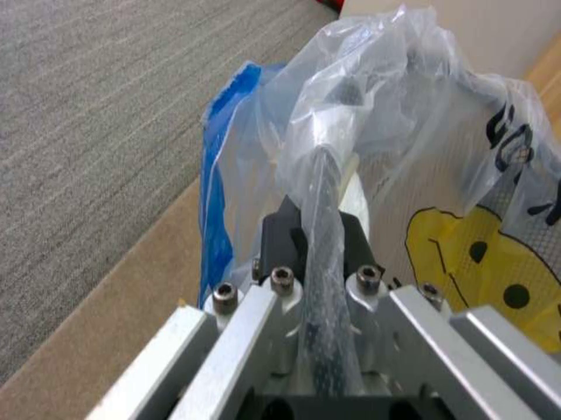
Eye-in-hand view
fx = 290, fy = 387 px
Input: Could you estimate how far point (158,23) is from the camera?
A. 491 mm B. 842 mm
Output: B
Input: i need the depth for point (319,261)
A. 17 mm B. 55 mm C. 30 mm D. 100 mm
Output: D
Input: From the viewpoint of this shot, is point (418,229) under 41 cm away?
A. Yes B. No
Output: A
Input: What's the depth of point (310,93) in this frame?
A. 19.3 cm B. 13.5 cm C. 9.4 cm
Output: B
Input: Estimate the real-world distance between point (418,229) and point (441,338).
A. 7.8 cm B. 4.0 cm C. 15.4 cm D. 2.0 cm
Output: C
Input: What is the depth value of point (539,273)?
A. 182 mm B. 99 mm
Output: A
